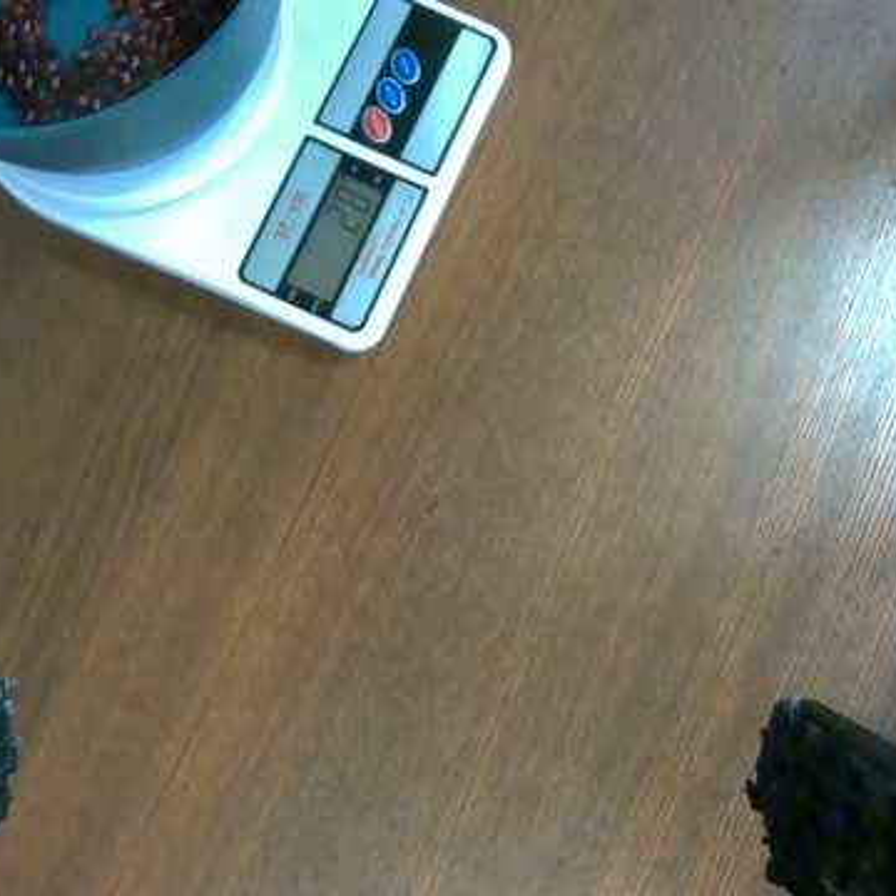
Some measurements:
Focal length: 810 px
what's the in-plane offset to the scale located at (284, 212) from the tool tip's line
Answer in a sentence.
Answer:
47 mm left and 14 mm up should do it.
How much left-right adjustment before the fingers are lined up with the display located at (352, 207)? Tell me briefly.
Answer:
Maybe 19 mm left.
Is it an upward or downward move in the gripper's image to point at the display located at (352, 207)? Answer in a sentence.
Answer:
It has to go up to point at the display located at (352, 207).
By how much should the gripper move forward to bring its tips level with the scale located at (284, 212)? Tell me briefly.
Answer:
Roughly 269 mm.
